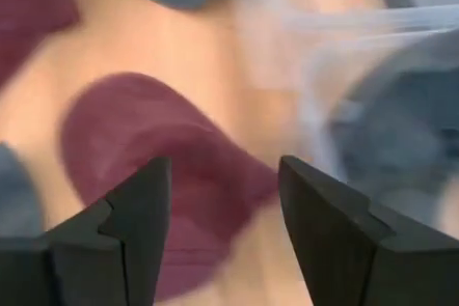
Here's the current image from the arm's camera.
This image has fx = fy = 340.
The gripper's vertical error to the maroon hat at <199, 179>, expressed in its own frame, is 0.102 m down.
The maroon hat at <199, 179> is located 0.200 m from the end effector's fingertips.
